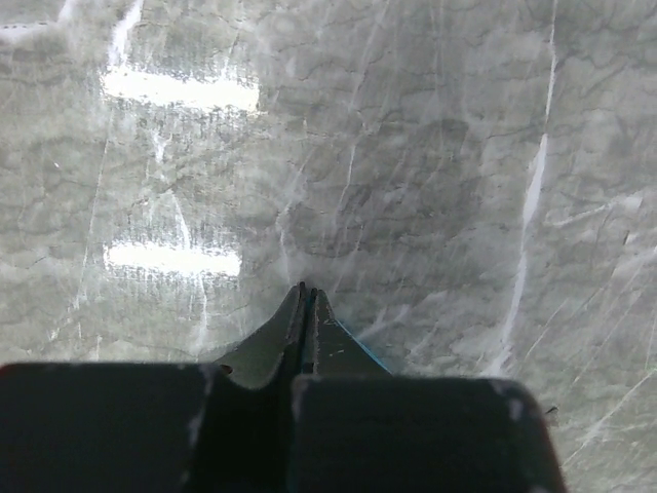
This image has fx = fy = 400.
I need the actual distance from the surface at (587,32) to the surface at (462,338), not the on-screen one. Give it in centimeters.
About 11.5 centimeters.
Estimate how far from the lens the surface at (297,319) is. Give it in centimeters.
It's about 11.0 centimeters away.
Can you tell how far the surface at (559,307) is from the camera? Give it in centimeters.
It's roughly 16.2 centimeters from the lens.
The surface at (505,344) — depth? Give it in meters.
The camera is 0.166 meters from the surface at (505,344).
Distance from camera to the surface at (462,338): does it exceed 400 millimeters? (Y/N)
N
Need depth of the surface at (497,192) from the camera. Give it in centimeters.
14.3 centimeters.
